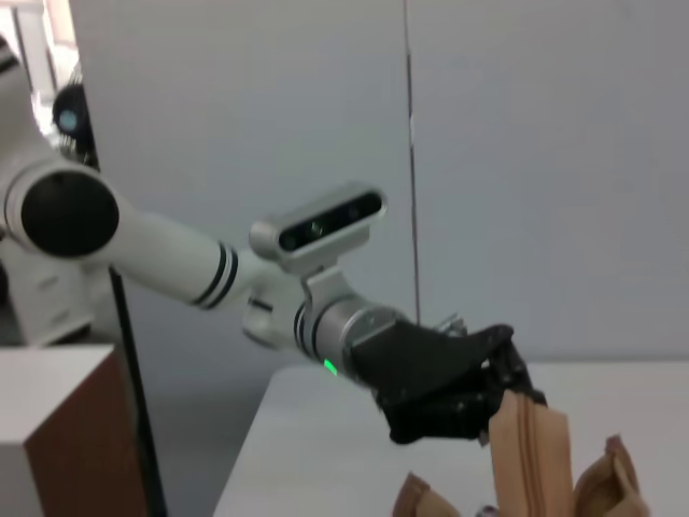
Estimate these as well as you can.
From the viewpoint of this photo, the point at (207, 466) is 96 centimeters away.
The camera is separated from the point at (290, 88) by 76 centimeters.
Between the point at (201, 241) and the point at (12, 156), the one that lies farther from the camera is the point at (201, 241).
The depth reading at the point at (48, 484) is 114 centimeters.
